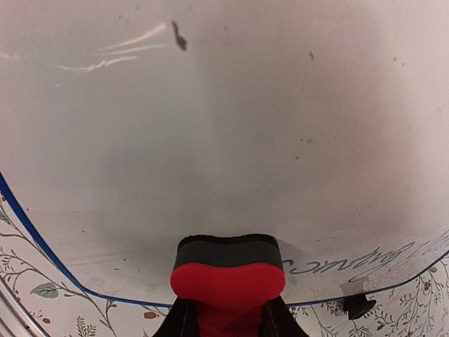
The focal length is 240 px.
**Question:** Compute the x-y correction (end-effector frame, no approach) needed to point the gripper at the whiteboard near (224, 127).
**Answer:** Move the gripper 0.002 meters left and 0.073 meters up.

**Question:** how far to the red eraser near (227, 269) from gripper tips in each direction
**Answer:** Should be 0.001 meters left, 0.030 meters up and 0.014 meters back.

